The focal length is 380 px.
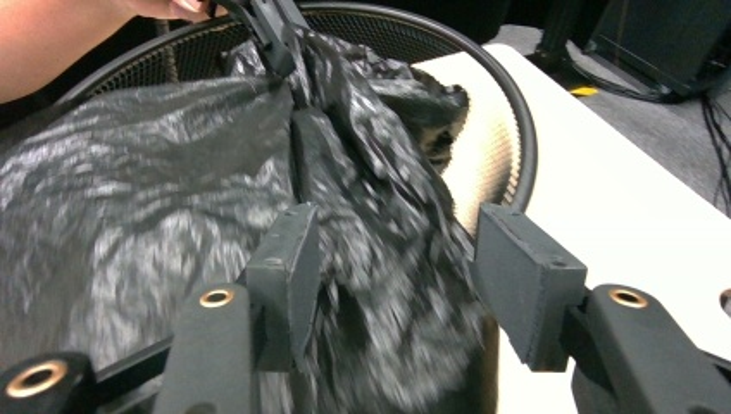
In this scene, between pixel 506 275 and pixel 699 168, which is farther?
pixel 699 168

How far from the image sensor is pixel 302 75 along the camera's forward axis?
0.692 feet

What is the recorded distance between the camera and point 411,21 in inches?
9.08

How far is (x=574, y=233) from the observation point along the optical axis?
44.6cm

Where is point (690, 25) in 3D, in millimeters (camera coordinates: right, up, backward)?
(1212, 676, -1389)

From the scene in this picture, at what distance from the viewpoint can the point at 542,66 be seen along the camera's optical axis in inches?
65.61

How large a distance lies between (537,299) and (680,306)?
441mm

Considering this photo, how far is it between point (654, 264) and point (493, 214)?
17.35 inches

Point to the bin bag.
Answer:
(138, 188)

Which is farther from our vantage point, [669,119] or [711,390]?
[669,119]

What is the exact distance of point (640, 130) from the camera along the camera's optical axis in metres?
1.487

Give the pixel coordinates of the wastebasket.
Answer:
(509, 111)

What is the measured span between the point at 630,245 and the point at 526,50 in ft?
5.110

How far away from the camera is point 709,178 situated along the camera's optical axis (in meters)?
1.323

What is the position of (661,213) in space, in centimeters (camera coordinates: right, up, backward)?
(36.7, -0.8, -46.1)

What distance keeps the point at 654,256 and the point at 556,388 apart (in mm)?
204

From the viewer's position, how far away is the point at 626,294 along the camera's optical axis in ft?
0.216

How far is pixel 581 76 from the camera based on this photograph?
5.403 ft

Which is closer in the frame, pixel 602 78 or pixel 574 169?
pixel 574 169
